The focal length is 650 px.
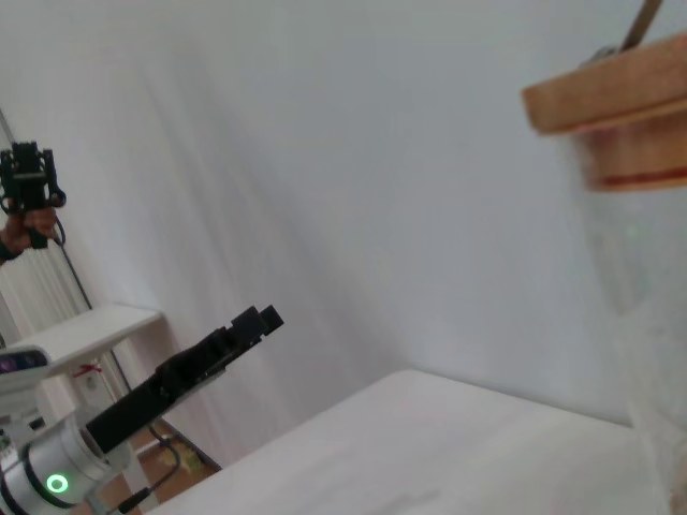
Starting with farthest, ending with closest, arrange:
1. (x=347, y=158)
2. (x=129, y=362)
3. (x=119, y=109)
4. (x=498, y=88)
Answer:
(x=129, y=362) → (x=119, y=109) → (x=347, y=158) → (x=498, y=88)

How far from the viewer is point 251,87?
975 millimetres

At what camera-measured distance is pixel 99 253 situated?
7.007 ft

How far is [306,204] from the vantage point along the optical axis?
0.984 m

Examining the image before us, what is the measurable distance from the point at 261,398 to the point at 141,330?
818 millimetres

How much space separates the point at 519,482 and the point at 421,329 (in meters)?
0.285

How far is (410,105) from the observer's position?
2.363 feet

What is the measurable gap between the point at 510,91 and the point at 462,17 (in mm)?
84

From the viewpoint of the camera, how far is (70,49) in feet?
5.153

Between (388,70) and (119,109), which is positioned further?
(119,109)

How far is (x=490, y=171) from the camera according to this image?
2.185 feet

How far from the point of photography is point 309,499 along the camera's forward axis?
2.354ft

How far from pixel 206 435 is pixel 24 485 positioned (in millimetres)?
1635

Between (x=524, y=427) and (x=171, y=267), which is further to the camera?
(x=171, y=267)

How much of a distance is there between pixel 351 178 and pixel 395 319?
8.15 inches

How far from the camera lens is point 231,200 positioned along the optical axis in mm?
1187

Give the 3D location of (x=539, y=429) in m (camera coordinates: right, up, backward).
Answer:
(0.201, -0.182, -0.700)

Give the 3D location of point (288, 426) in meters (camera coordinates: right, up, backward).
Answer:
(-0.134, -0.358, -1.394)

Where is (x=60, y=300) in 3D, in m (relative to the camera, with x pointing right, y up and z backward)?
(-1.320, -0.189, -2.983)

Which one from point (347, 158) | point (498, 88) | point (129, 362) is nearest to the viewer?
point (498, 88)

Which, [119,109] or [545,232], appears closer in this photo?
[545,232]

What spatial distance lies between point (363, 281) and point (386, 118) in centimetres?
26.7

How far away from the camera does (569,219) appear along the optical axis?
0.613 metres
